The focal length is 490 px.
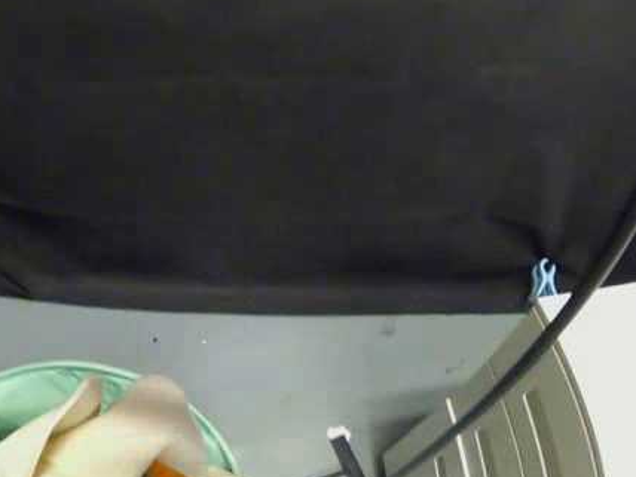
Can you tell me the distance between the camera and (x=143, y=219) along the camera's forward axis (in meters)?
0.902

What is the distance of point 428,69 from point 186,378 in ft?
2.760

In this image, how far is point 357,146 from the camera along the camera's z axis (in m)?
0.847

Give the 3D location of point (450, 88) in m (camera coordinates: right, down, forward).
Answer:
(0.263, -0.291, 0.794)

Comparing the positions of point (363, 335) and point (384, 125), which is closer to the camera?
point (384, 125)

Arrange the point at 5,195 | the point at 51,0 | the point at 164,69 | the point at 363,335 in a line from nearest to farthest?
the point at 51,0
the point at 164,69
the point at 5,195
the point at 363,335

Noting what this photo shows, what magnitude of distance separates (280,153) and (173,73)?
0.248 metres

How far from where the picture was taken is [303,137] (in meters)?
0.816

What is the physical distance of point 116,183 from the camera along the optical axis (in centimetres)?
82.2

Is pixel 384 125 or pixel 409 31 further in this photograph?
pixel 384 125

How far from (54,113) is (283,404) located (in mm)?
793

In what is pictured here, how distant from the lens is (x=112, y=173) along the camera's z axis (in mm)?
803

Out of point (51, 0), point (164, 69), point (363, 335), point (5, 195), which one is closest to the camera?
point (51, 0)

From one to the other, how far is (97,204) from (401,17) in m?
0.699

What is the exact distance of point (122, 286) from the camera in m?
1.036

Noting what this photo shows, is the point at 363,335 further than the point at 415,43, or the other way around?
the point at 363,335

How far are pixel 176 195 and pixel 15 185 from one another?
1.088 ft

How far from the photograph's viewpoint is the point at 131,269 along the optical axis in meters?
1.007

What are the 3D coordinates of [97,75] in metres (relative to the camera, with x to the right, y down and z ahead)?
(-0.332, -0.306, 0.655)

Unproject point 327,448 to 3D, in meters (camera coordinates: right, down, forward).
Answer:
(0.056, 0.472, 0.885)

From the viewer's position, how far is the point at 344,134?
2.708 ft

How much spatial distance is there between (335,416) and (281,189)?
0.541m

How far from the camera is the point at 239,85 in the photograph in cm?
72.2
